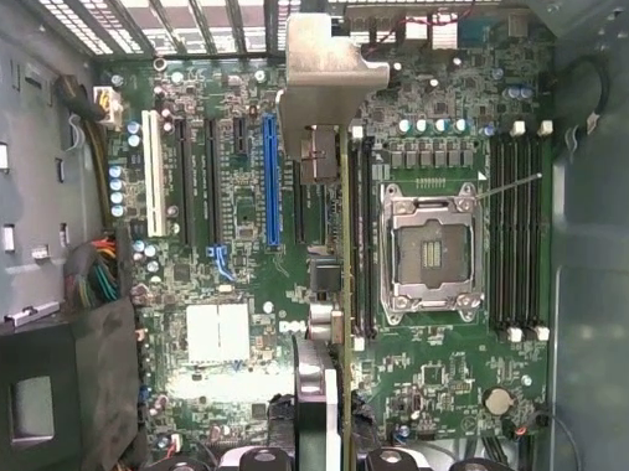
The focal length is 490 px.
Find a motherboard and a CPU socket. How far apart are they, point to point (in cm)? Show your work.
Motherboard: pixel (237, 239), depth ≈ 35.3 cm
CPU socket: pixel (429, 242), depth ≈ 35.5 cm
Offset in the image plane ≈ 13.9 cm
Depth offset = 35.5 − 35.3 = 0.2 cm
Straight-line distance = √(offset in the image plane² + depth offset²) = √(13.9² + 0.2²) = 13.9 cm
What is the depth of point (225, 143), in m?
0.35
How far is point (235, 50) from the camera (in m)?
0.33
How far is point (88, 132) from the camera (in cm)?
32.2
